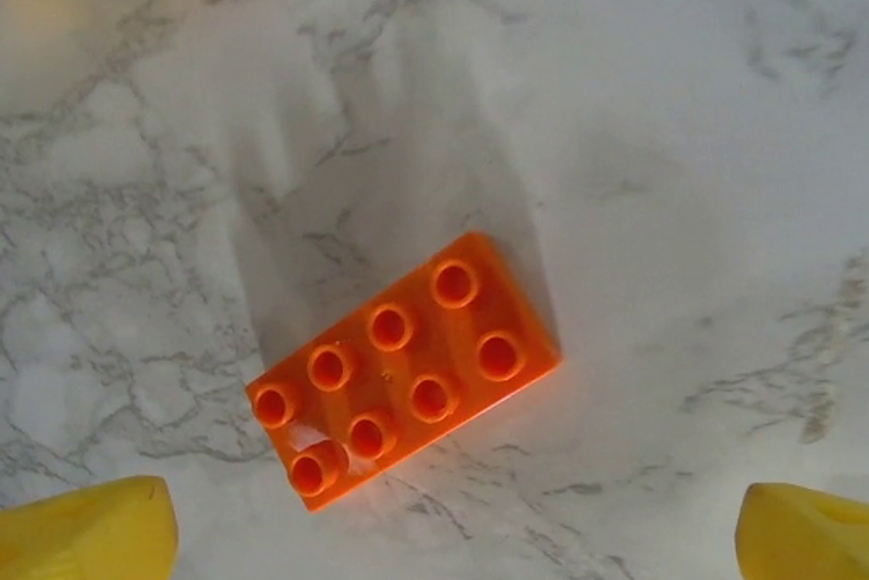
the orange brick camera range (millimeters): 128
the orange brick horizontal offset from tool tip (millimeters): 11 left
